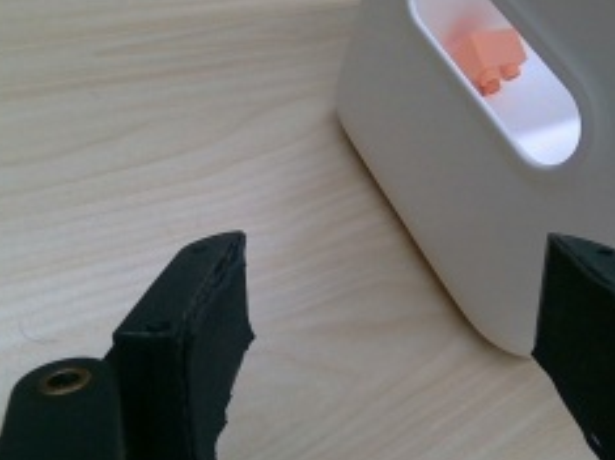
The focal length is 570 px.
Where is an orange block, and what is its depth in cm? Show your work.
Position in the image: (488, 56)
Endpoints: (474, 31), (508, 77)
Span in the image = √((508 - 474)² + (77 - 31)²) = 57 px
Real span ≈ 3.0 cm
Distance = focal length · real span / span in the image = 570 · 3.0 / 57 = 30.0 cm
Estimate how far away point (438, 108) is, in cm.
20.0
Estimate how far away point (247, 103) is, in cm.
27.3
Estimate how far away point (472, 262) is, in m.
0.21
